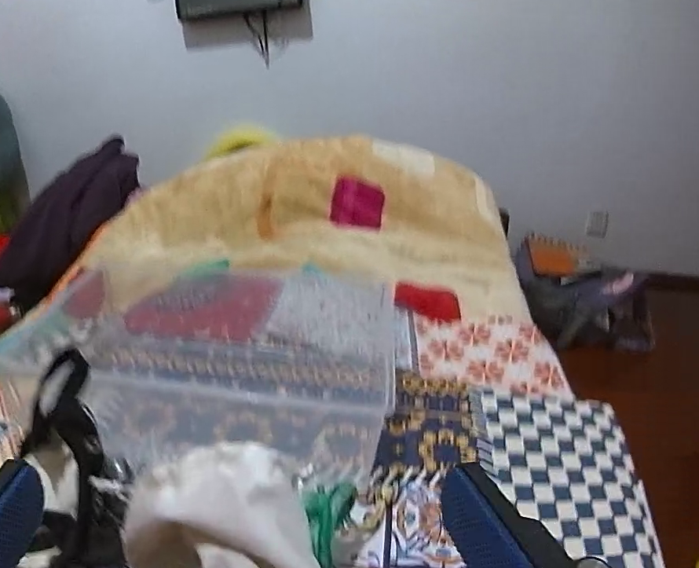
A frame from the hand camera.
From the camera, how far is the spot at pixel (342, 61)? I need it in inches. 57.0 in
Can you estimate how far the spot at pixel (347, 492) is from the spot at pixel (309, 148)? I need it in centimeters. 71.0 cm
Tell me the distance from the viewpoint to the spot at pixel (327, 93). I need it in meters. 1.498 m
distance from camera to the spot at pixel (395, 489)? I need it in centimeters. 28.8 cm
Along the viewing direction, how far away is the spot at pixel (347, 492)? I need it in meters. 0.232 m
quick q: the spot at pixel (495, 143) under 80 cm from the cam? no
